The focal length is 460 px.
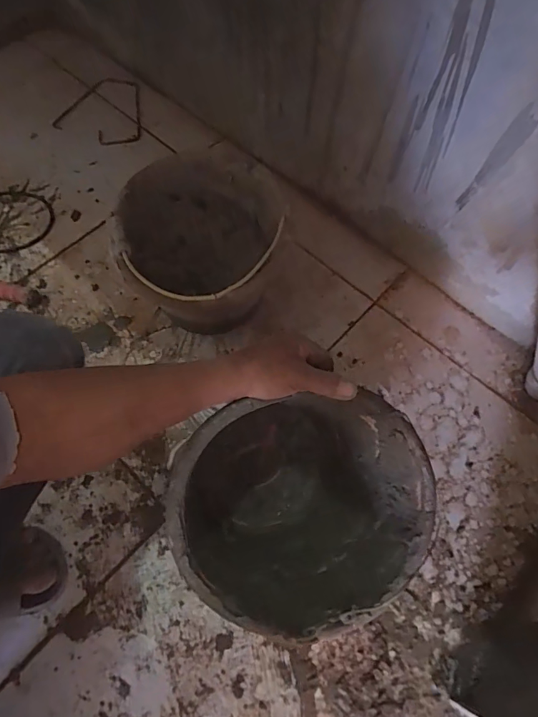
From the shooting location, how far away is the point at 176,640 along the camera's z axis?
2.025 ft

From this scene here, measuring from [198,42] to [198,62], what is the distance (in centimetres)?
8.7

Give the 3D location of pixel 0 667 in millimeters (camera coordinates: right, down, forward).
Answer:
(-342, 391, 591)

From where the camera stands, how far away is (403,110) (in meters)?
0.67

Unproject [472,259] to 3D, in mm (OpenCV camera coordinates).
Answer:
(334, -164, 757)

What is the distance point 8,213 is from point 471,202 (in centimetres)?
87.7

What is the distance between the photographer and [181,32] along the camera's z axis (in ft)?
3.26

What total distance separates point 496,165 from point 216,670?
0.76 meters

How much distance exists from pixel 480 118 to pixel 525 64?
0.268 feet

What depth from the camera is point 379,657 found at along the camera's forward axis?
623 millimetres

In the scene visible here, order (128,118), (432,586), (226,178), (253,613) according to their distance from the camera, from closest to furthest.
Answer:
(253,613) → (432,586) → (226,178) → (128,118)

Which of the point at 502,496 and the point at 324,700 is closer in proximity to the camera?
the point at 324,700

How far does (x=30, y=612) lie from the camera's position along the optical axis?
610mm

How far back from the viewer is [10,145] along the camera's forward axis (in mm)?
1043

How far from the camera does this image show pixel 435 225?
2.523ft

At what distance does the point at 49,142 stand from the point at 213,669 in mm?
1119

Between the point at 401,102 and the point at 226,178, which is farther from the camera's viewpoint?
the point at 226,178

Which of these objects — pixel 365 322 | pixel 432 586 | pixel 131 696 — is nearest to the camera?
pixel 131 696

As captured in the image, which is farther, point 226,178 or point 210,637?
point 226,178

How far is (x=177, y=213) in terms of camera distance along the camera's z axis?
2.430ft

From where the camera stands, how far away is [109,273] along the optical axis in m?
0.85

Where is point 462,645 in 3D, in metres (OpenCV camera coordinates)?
(0.251, 0.373, 0.634)

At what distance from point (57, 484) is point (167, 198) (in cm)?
47.9
